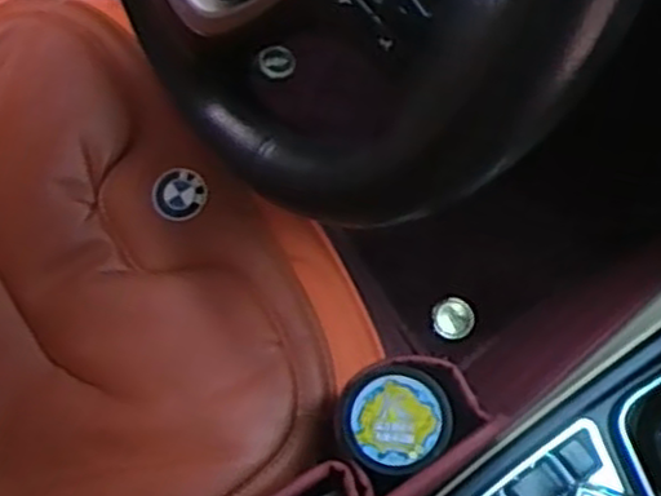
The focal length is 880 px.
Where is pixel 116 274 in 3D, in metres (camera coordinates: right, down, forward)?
(-0.154, 0.020, 0.627)

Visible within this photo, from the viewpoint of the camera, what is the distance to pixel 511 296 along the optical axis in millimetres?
893

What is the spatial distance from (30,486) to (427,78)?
0.44 m

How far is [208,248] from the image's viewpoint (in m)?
0.63

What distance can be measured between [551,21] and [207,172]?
43.8 centimetres

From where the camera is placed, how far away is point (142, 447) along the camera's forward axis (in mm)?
573

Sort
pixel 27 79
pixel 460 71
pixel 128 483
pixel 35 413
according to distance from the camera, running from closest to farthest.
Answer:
pixel 460 71
pixel 128 483
pixel 35 413
pixel 27 79

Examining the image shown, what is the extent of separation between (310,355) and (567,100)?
36.0cm

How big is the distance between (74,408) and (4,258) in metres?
0.13

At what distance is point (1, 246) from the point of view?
2.159ft

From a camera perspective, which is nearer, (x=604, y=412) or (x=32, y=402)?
(x=604, y=412)

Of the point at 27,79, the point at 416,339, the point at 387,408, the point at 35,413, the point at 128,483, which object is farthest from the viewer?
the point at 416,339

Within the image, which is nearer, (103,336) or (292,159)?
(292,159)

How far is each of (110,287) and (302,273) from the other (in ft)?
0.46

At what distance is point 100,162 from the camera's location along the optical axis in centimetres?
66.3

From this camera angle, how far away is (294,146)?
37.0 cm

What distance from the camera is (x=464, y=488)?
0.51 meters

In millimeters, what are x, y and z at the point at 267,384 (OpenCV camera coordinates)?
(-42, 92, 584)

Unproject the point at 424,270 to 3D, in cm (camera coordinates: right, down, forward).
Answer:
(8.9, 2.3, 85.1)

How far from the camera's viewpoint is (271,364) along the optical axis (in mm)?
590

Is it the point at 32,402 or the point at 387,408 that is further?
the point at 32,402

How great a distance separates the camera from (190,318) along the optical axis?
1.989 feet
